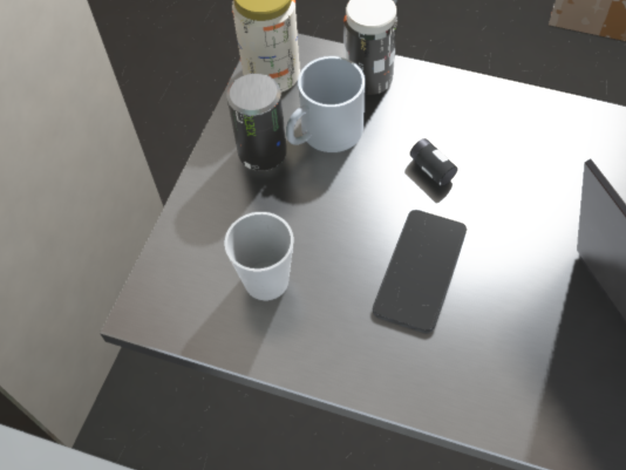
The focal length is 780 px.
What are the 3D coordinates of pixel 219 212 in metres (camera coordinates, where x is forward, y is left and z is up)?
(1.013, 0.120, 0.029)

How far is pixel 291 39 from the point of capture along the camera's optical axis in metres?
1.042

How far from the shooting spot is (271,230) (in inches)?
36.06

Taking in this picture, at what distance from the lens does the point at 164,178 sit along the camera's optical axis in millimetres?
2028

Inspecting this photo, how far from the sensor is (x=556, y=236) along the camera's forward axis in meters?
0.976

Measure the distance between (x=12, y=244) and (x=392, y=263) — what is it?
0.655m

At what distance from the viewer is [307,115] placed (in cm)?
101.3

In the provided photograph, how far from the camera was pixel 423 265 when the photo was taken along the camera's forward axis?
0.952 metres

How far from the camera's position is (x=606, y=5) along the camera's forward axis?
2.138 m

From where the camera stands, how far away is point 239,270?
873 mm

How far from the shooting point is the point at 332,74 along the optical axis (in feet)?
3.430

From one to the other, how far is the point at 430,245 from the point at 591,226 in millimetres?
199

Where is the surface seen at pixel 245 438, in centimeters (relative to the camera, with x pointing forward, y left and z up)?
(166.3, 14.4, -43.7)

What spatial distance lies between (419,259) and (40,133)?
669mm

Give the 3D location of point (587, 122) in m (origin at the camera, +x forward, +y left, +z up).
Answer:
(1.068, -0.377, 0.154)
